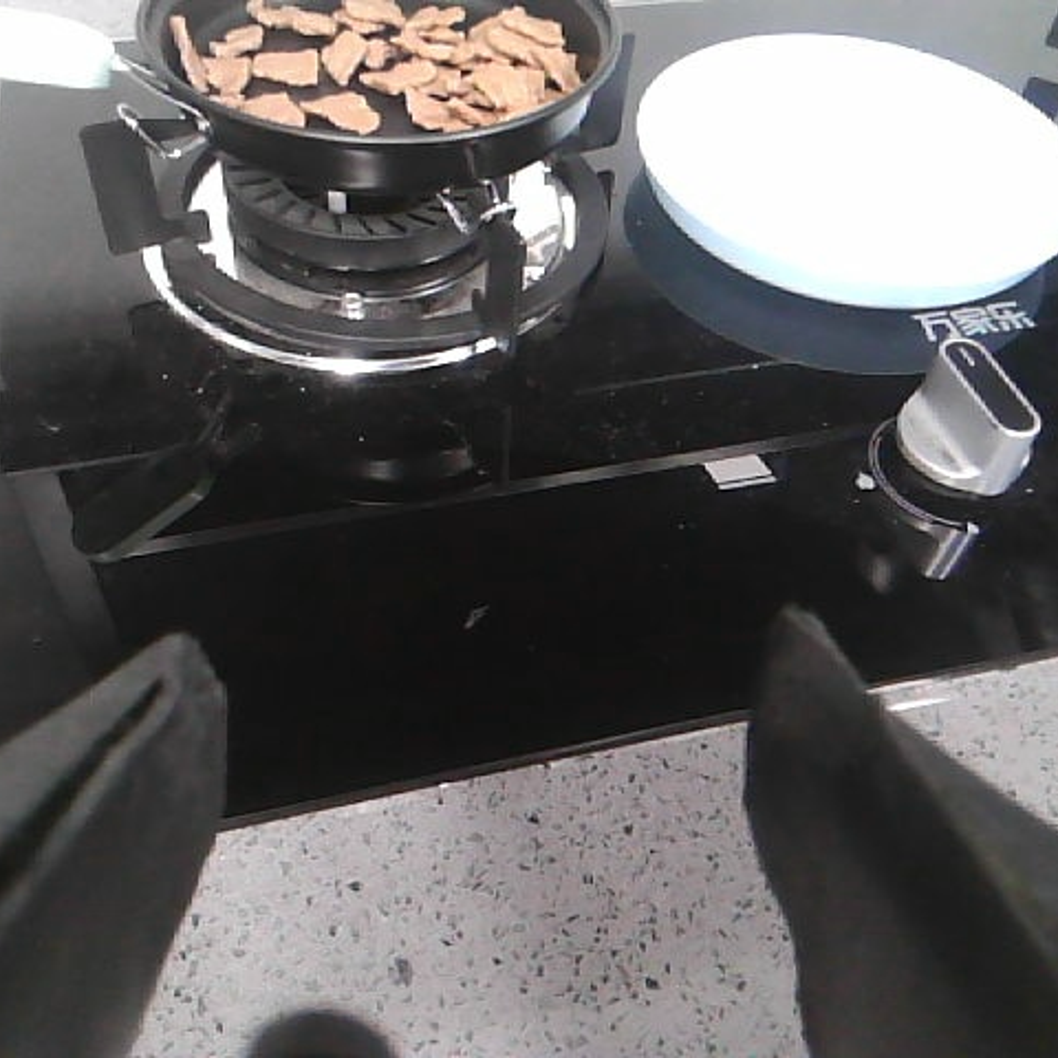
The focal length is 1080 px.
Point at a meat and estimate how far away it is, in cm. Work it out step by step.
Pixel: (349, 111)
Edges: (312, 101), (381, 119)
Size in the image = sqrt((381 - 312)^2 + (119 - 101)^2) = 71 px
True size ≈ 2.5 cm
Depth = focal length * true size / size in the image = 1080 * 2.5 / 71 = 38.0 cm
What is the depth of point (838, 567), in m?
0.335
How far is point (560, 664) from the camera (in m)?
0.309
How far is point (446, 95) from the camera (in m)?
0.378
